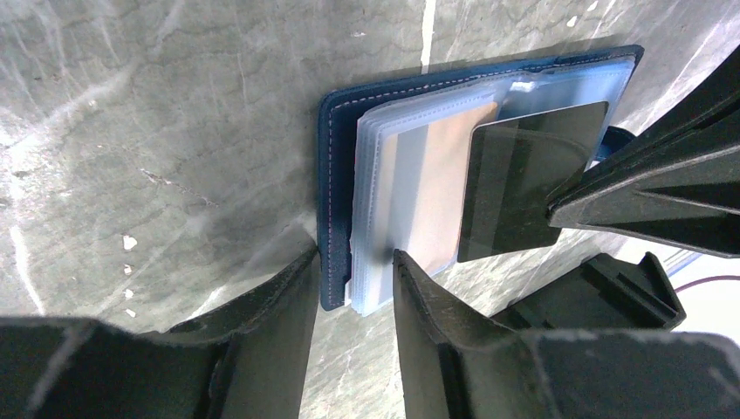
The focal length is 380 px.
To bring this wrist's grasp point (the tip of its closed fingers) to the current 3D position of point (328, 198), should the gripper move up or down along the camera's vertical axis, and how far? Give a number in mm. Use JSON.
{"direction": "up", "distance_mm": 22}

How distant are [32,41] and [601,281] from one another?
1.214 feet

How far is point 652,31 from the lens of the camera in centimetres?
17.6

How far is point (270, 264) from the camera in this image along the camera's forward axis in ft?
0.465

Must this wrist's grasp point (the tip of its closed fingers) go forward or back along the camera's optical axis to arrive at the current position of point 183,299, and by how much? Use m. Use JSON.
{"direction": "back", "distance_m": 0.019}

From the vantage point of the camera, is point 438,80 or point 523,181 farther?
point 523,181

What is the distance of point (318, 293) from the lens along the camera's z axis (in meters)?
0.160

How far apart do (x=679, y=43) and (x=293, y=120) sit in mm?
212

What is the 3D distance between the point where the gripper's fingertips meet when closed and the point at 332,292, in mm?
25

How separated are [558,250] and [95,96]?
0.292 m

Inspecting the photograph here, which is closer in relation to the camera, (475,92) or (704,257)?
(475,92)

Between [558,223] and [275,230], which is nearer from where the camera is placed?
[275,230]

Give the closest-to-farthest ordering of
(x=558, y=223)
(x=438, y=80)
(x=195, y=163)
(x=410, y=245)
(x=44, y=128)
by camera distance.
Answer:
(x=44, y=128) < (x=195, y=163) < (x=438, y=80) < (x=410, y=245) < (x=558, y=223)

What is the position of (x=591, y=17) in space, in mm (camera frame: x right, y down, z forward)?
(89, -78, 149)

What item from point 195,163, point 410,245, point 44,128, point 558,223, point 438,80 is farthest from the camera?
point 558,223

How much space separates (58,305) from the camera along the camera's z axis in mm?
108

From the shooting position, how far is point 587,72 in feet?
0.492

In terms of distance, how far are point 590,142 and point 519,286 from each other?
14.7cm

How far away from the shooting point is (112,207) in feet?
0.326

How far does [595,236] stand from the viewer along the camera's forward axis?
1.021 feet

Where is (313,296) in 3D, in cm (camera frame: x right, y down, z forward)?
(-2.1, 3.2, 14.1)

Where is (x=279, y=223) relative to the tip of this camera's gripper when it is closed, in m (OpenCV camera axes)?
(-0.025, -0.014, -0.017)

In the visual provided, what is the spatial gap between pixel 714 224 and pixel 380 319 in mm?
161

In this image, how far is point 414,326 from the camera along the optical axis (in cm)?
8.2

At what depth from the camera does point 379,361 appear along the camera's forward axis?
24.4 cm

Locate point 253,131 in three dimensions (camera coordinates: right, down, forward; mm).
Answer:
(-33, -23, 107)
